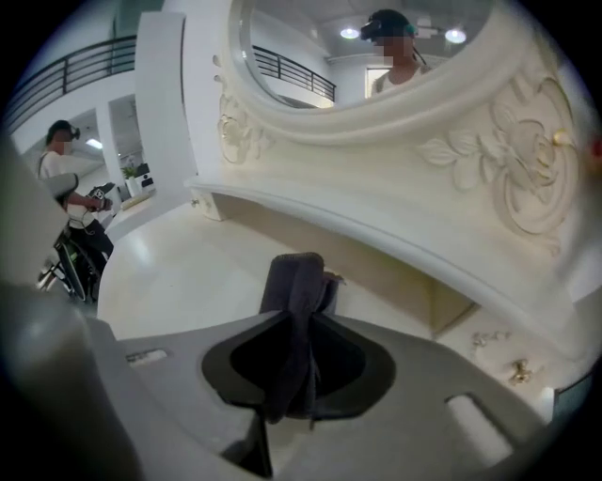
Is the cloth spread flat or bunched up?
The cloth is bunched up.
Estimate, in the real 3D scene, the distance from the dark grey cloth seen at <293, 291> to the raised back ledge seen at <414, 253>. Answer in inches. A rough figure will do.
4 inches
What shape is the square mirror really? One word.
Rounded
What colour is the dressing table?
The dressing table is creamy white.
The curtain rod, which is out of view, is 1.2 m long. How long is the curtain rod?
1.2 m long
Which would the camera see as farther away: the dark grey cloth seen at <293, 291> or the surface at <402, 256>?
The dark grey cloth seen at <293, 291>
